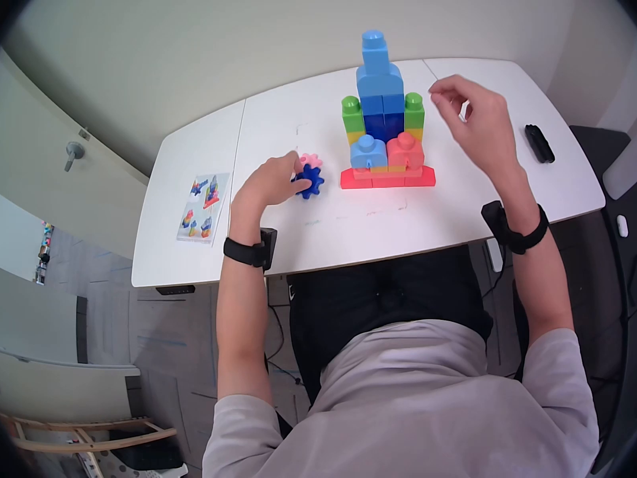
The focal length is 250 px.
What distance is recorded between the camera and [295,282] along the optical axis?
56.8 cm

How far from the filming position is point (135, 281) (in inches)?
23.56

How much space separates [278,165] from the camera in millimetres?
387

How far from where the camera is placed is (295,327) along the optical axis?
1.890ft

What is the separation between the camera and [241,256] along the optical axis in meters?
0.352

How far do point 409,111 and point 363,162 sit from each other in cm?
11.8

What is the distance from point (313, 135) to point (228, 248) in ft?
1.196

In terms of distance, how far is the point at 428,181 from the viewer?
1.448ft

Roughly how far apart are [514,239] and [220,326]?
449 millimetres

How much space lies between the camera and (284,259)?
490 millimetres

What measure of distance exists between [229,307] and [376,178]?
34.5 cm

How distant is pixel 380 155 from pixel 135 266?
2.491 feet

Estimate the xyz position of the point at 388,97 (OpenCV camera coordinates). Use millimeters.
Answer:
(99, -199, 293)

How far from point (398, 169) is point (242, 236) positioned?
29.3 centimetres

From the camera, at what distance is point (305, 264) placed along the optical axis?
481mm

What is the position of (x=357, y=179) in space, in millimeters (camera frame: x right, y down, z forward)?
(74, -113, 454)

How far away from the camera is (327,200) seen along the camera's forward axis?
50.0cm

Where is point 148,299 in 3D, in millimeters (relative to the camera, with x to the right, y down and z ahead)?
(-1288, 464, 1480)
